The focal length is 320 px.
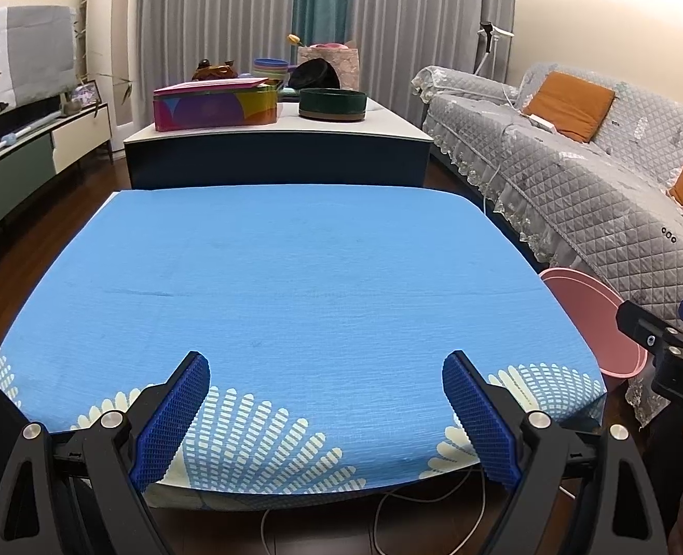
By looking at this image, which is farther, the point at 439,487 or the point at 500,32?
the point at 500,32

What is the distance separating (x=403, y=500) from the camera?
0.414 m

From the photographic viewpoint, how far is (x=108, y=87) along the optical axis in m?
1.275

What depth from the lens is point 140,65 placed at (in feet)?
5.215

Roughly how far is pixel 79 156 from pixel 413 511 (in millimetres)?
1924

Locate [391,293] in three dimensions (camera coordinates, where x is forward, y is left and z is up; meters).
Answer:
(0.345, -0.054, -0.017)

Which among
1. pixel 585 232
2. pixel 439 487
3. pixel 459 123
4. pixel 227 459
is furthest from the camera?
pixel 459 123

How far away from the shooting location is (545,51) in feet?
4.721

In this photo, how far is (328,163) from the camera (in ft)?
1.786

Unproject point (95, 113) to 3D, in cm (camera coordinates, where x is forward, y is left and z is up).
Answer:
(118.6, 134.3, 89.2)

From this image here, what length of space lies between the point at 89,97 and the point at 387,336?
200.4 cm

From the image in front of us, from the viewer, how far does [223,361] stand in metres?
0.254

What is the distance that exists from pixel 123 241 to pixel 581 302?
0.779m

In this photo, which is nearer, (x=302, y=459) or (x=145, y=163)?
(x=302, y=459)

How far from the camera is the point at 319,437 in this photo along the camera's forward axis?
0.210 m

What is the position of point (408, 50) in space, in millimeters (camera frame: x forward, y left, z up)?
(1866, -512, 1648)

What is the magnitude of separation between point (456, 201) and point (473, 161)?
0.867m

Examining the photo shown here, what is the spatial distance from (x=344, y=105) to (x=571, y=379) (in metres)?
0.587

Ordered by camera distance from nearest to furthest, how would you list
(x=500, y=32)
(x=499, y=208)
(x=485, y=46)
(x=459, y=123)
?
(x=499, y=208), (x=459, y=123), (x=500, y=32), (x=485, y=46)

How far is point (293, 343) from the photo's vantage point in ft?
0.916

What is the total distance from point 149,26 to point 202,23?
16.89 inches

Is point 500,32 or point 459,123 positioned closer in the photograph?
point 459,123

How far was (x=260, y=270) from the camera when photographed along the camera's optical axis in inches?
13.99
